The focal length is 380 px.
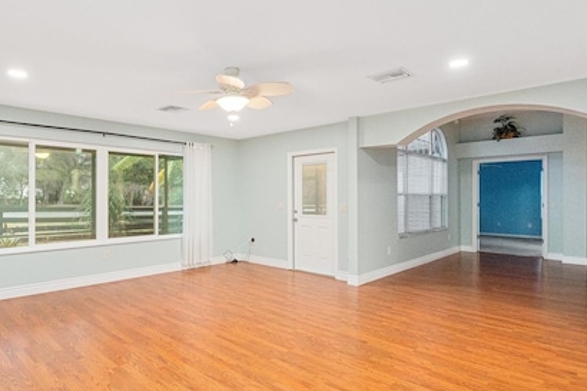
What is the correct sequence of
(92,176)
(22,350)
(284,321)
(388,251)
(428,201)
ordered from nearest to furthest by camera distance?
1. (22,350)
2. (284,321)
3. (92,176)
4. (388,251)
5. (428,201)

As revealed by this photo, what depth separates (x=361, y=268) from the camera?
19.1ft

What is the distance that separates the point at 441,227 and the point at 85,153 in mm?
7050

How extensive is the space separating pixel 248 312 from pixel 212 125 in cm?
319

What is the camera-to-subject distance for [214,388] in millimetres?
2569

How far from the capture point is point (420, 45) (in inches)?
122

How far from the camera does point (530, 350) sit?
11.2 ft

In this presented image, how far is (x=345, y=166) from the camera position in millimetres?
6174

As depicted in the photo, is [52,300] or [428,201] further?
[428,201]

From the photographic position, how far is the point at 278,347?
334cm

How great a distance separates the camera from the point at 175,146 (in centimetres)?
653

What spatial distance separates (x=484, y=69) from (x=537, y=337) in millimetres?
2509

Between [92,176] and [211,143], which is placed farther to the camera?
[211,143]

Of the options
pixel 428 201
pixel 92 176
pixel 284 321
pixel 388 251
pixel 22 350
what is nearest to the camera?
pixel 22 350

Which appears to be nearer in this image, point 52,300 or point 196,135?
point 52,300

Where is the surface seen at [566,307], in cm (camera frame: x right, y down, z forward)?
(308, 128, 470)

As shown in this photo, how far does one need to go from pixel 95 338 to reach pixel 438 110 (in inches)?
184

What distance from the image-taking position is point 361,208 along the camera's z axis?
586 cm

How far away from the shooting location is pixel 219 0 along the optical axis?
7.38 ft

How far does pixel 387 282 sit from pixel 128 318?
3749mm

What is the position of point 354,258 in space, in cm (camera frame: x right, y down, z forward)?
(87, 95, 580)

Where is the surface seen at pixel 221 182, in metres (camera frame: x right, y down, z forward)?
(-1.46, -0.25, 7.33)

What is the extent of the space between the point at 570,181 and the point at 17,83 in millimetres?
8917
